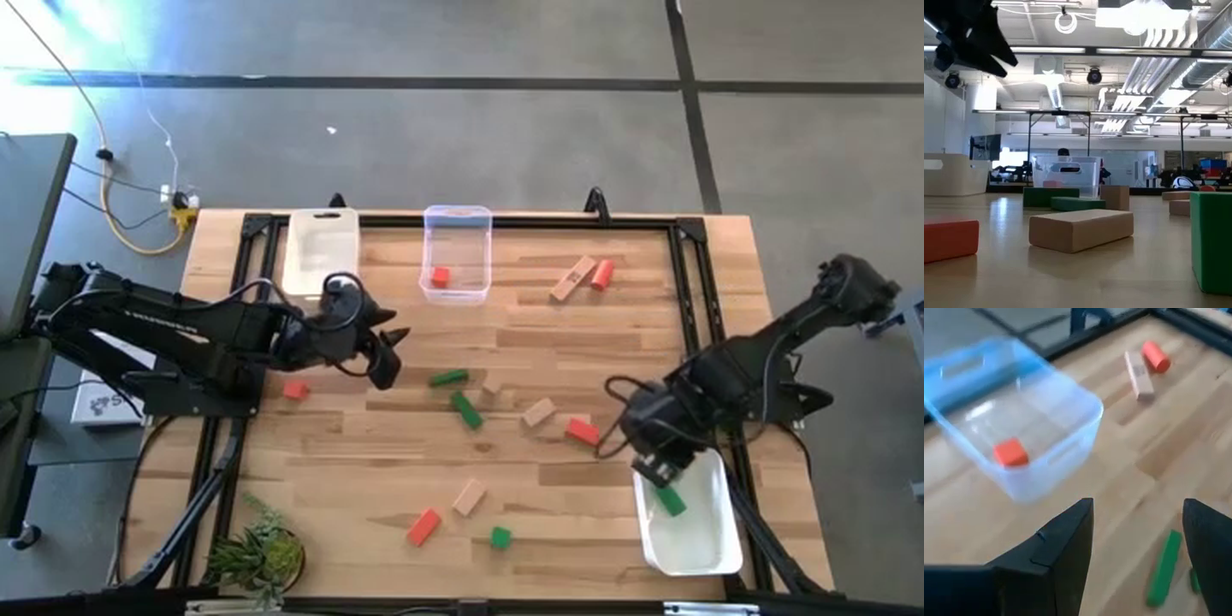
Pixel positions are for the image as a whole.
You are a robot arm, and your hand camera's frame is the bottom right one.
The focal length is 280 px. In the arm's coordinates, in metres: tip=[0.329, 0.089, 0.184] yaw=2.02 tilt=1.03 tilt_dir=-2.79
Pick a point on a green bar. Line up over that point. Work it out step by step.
Green bar: pixel (1164, 565)
Spot straight below the gripper: (1098, 613)
Error right in the image ~ 0.066 m
Error up in the image ~ 0.042 m
Image right, in the arm's axes = (cos(yaw), sin(yaw)) = (cos(2.02), sin(2.02)) = (-0.434, 0.901)
Image up, in the arm's axes = (-sin(yaw), cos(yaw)) = (-0.901, -0.434)
Move = error right * image right + error up * image up = 0.066 * (-0.434, 0.901) + 0.042 * (-0.901, -0.434) = (-0.066, 0.041) m
Target = tip + move = (0.329, 0.089) + (-0.066, 0.041) = (0.263, 0.130) m
Length of the move = sqrt((-0.066)**2 + 0.041**2) = 0.078 m
Lined up before the move (within 0.02 m)? 0.078 >= 0.02, so no
